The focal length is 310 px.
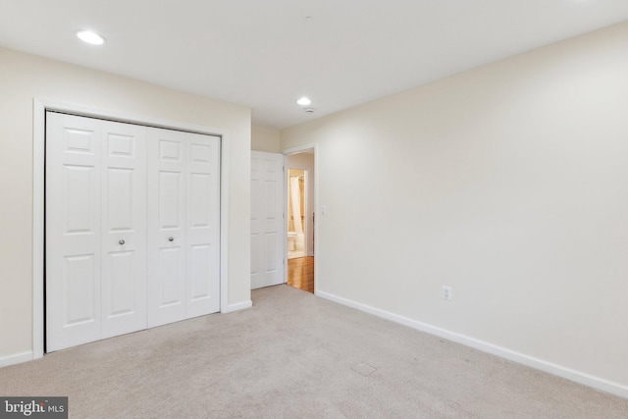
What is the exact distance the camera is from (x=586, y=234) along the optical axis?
2195 millimetres

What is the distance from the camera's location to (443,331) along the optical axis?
2967mm

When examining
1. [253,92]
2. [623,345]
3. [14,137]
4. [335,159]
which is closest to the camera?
[623,345]

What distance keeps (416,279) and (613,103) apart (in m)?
2.06

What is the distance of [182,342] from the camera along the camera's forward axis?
2.84 metres

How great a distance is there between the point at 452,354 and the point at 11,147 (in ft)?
13.0

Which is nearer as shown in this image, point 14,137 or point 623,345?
point 623,345

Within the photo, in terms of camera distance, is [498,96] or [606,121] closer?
[606,121]

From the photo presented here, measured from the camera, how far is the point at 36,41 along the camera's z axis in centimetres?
231

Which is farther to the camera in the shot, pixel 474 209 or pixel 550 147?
pixel 474 209

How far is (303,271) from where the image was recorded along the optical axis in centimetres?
591

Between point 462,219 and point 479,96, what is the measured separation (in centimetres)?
110

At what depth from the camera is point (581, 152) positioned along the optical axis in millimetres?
2213

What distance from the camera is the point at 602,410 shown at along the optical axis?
6.26ft

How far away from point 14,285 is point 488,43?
4.14 metres

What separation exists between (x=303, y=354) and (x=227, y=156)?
229 centimetres

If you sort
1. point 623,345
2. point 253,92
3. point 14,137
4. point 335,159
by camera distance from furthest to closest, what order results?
point 335,159, point 253,92, point 14,137, point 623,345

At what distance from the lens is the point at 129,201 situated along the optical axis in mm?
2998

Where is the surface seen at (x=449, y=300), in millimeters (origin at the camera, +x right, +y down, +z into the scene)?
(1289, 866, 2924)

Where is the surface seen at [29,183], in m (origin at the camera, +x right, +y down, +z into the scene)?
(-2.31, -0.22, 2.50)

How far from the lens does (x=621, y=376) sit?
2059 mm

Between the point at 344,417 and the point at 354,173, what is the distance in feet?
8.74

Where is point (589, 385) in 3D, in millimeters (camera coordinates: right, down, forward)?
(1929, 1231, 2160)
